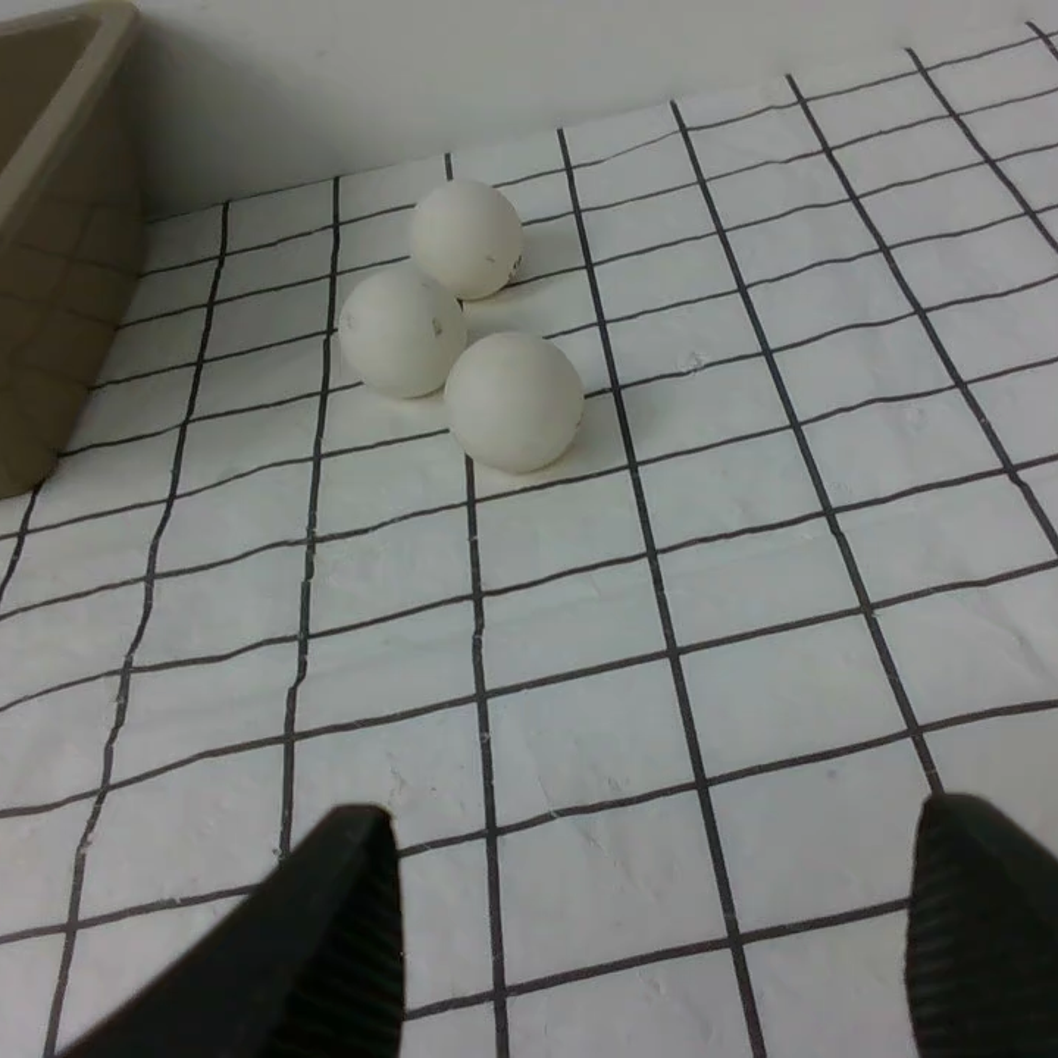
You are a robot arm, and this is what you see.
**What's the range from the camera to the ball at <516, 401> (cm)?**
~37.6 centimetres

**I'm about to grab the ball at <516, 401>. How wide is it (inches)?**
~1.6 inches

